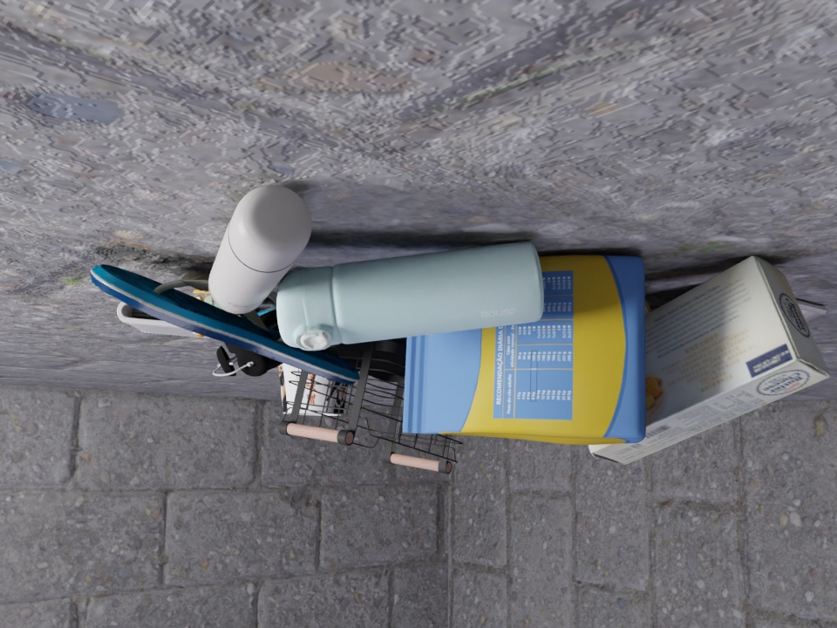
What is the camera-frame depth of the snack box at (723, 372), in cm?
72.0
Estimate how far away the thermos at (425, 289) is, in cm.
63.9
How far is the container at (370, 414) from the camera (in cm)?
105.2
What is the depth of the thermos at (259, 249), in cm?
60.0
